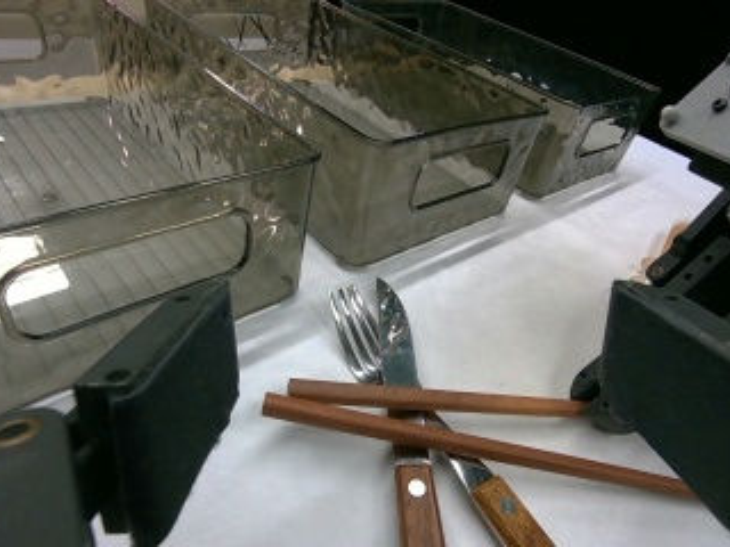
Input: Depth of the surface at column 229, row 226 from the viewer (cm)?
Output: 18.9 cm
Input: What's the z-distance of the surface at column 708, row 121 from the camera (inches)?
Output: 6.3 in
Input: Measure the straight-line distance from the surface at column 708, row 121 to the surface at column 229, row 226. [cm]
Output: 17.1 cm
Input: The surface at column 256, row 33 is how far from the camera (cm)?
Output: 43.4 cm
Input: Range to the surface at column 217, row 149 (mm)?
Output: 268 mm
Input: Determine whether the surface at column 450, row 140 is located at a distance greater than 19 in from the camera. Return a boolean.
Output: false
